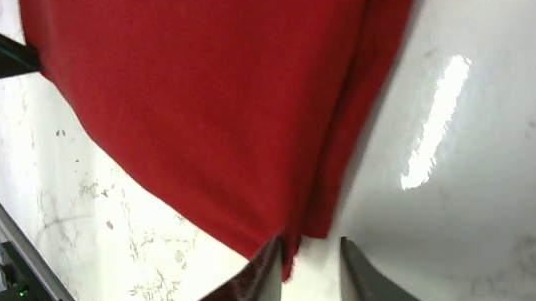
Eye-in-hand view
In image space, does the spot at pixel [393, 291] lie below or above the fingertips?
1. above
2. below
2.
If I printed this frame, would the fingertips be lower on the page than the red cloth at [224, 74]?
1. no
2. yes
2.
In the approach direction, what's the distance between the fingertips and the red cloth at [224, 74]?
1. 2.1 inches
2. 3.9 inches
1.
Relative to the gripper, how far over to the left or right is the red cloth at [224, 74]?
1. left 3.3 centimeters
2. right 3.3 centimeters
1.
